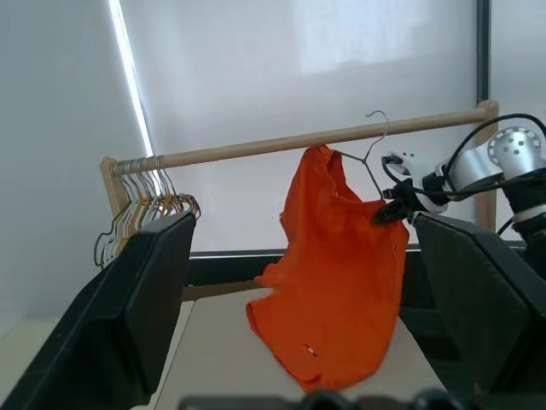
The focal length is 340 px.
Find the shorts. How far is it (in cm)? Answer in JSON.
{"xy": [332, 273], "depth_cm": 61.1}
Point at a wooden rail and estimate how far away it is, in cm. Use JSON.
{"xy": [256, 152], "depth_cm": 67.9}
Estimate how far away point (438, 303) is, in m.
0.09
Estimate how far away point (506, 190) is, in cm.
39.7
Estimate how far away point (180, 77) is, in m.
1.06
